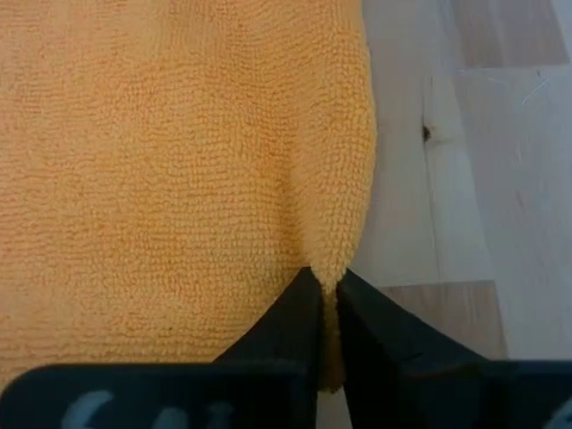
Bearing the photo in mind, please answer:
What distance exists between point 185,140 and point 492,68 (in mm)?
107

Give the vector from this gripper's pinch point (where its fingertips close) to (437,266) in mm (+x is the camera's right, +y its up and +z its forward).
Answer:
(34, 5, 4)

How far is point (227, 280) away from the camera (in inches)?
4.18

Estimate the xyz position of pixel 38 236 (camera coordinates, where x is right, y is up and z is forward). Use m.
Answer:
(-0.072, -0.006, 0.112)

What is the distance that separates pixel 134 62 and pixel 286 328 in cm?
10.5

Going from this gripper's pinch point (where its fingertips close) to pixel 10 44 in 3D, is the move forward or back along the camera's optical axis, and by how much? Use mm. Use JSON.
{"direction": "forward", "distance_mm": 23}

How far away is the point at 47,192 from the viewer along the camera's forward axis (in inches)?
4.56

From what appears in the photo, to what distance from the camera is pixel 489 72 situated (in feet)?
0.43

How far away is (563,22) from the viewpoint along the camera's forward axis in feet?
0.45

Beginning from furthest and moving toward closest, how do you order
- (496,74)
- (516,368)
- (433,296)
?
(496,74)
(433,296)
(516,368)

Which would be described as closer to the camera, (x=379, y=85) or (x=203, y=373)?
(x=203, y=373)

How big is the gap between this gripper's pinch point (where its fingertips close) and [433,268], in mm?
33

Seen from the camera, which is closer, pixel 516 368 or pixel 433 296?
pixel 516 368

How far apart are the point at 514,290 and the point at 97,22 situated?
0.529 ft

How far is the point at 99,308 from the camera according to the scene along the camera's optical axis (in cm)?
10.5

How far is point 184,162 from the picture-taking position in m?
0.12

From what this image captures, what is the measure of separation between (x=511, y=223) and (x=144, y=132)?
11.6cm

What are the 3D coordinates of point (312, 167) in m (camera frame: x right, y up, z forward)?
(0.008, 0.013, 0.109)

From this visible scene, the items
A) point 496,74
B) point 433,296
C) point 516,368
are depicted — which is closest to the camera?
point 516,368

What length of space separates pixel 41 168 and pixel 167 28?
0.204 feet

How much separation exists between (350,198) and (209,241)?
0.04 m

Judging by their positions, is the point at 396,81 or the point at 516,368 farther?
the point at 396,81

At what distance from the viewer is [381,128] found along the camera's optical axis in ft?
0.41

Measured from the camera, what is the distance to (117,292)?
0.11 metres

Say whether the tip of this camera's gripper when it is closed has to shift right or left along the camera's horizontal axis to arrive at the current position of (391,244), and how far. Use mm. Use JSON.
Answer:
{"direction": "right", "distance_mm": 21}

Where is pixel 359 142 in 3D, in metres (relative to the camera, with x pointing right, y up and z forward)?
(0.020, 0.020, 0.108)

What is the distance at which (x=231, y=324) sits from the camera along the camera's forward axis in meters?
0.10
